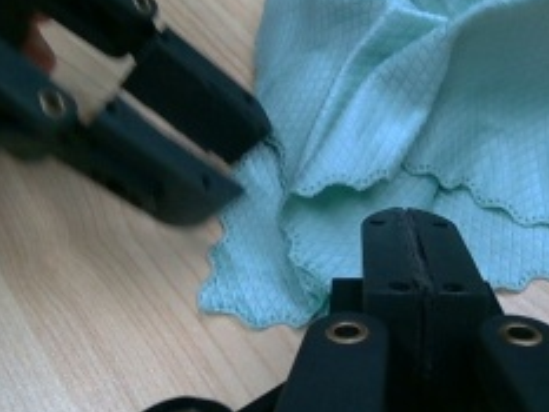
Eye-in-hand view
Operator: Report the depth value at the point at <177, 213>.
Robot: Around 14.6 cm
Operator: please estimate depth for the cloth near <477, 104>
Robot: Around 15.3 cm
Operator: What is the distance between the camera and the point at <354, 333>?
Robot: Around 7.2 cm
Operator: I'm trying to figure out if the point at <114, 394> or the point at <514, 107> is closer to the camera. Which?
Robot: The point at <114, 394>
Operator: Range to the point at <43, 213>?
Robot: Around 17.1 cm
